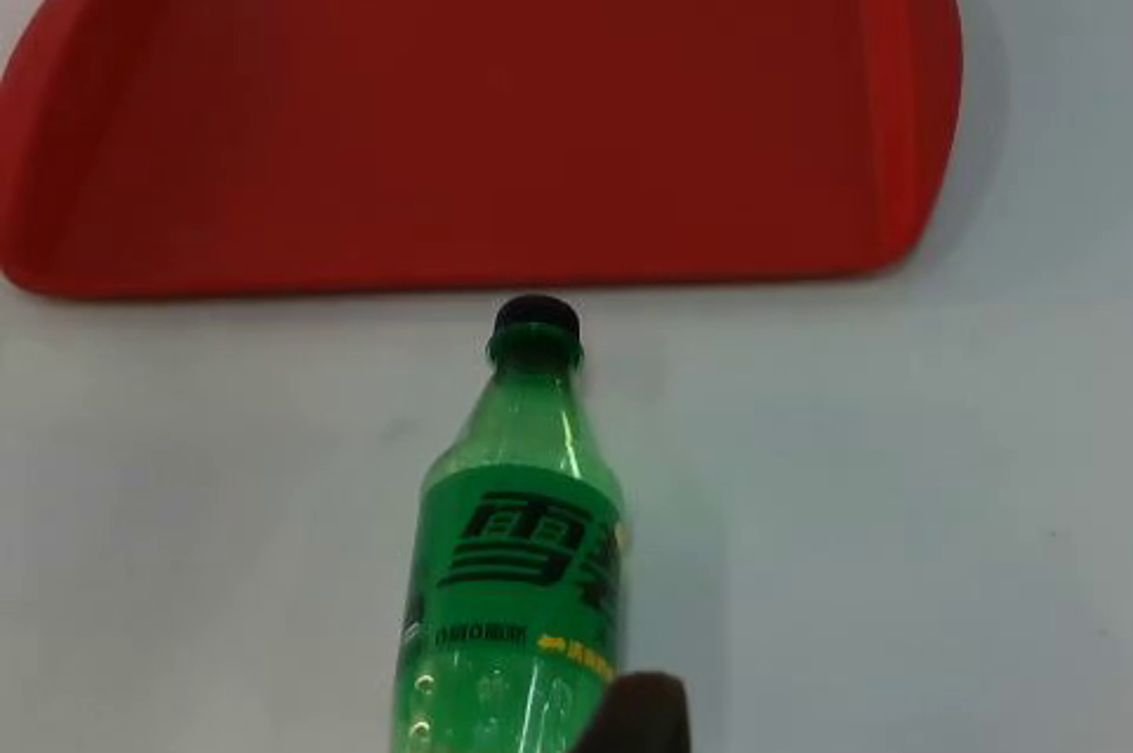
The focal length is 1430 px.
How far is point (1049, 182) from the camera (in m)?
0.564
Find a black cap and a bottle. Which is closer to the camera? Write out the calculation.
Black cap: pixel (535, 307), depth ≈ 48.1 cm
Bottle: pixel (509, 617), depth ≈ 37.8 cm
Compare the depths: 37.8 < 48.1
Answer: bottle
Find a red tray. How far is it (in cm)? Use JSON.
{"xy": [582, 78], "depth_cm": 61.6}
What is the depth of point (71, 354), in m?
0.527
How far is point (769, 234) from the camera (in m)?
0.548
